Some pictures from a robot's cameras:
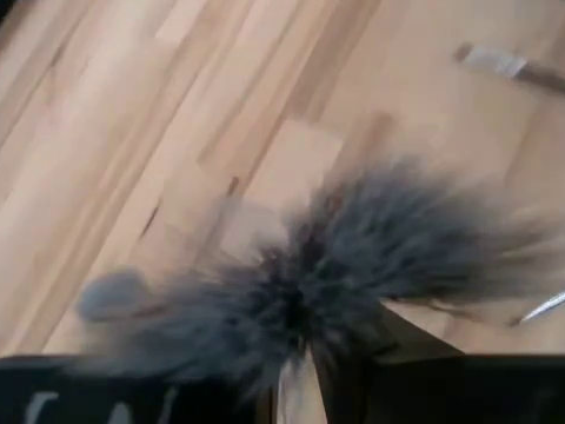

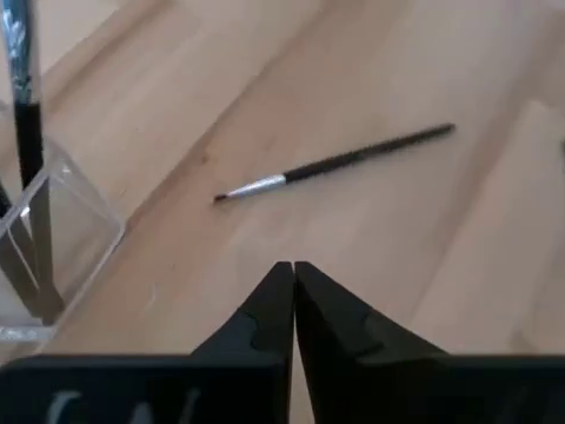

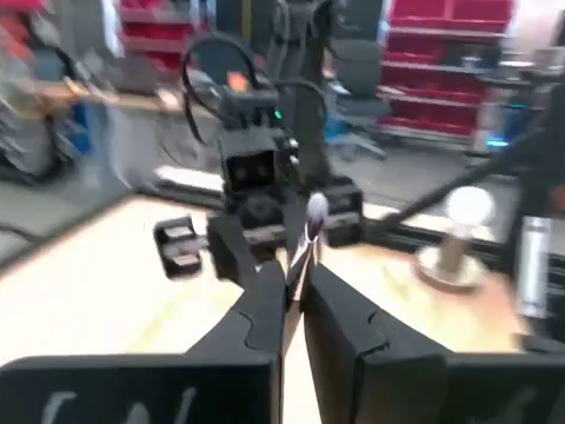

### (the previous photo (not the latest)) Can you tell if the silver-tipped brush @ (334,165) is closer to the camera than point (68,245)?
No.

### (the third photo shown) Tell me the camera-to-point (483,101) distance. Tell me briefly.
It's roughly 4.000 m from the lens.

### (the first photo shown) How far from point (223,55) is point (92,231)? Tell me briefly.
Approximately 0.152 m.

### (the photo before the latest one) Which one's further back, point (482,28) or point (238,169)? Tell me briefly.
Point (482,28) is the farther one.

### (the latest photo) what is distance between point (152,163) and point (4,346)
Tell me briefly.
3.215 m

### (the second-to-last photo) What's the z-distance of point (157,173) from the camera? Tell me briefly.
Estimated at 0.192 m.

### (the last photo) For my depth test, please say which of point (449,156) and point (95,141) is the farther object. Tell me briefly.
Point (449,156), by depth.

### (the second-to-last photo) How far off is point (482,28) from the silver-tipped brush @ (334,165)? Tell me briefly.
It's about 0.149 m.

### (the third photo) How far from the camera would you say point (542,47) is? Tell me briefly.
The camera is 3.712 m from point (542,47).

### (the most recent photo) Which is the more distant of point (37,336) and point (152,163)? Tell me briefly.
Point (152,163) is further away.

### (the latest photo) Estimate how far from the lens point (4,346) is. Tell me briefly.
It's about 0.419 m away.

